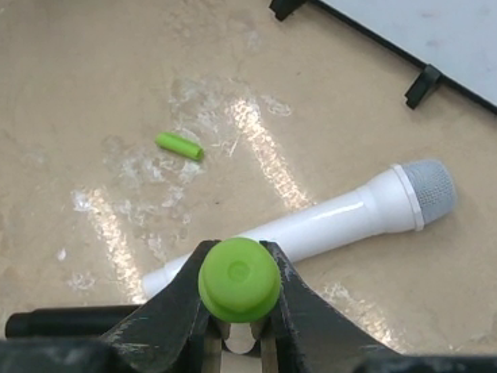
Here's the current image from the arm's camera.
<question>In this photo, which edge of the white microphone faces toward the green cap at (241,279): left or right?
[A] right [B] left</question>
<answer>[B]</answer>
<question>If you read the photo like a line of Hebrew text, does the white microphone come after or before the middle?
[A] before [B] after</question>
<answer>[A]</answer>
